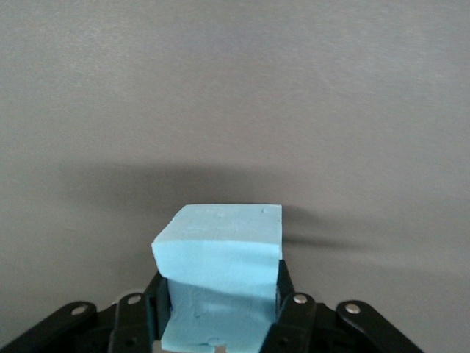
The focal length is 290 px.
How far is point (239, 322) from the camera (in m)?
0.129
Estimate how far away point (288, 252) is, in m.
0.201
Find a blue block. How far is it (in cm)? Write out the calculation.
Pixel: (217, 253)
Edge pixels: (167, 278), (276, 278)
Size in pixels = 276 - 167 = 109 px
Physical size ≈ 4.9 cm
Depth = focal length × physical size / size in pixels = 290 × 4.9 / 109 = 13.0 cm
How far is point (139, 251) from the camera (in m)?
0.214
